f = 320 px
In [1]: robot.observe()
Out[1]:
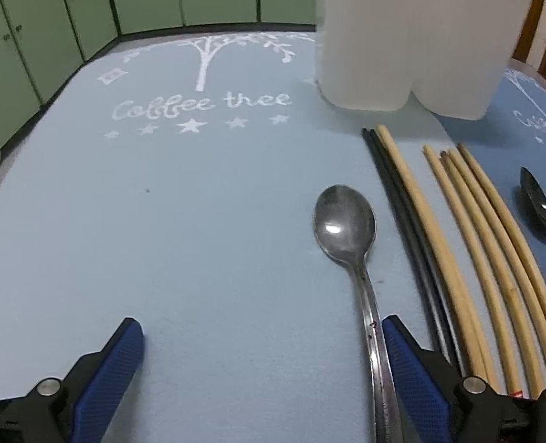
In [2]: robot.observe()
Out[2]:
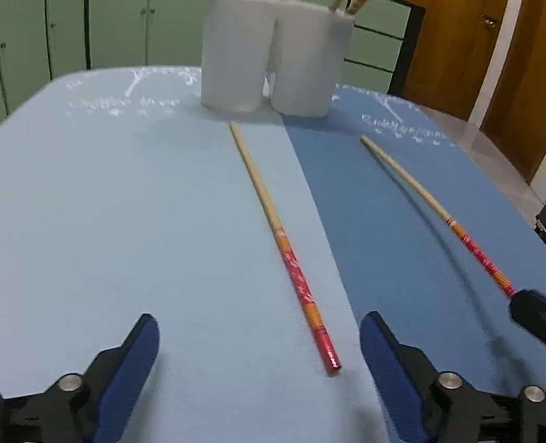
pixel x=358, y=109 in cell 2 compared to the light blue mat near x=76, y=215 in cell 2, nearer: light blue mat near x=76, y=215 in cell 2
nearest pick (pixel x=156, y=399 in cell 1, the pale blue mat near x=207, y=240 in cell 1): pixel x=156, y=399 in cell 1
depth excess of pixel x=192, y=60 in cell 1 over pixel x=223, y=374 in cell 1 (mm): 151
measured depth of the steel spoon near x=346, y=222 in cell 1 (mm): 137
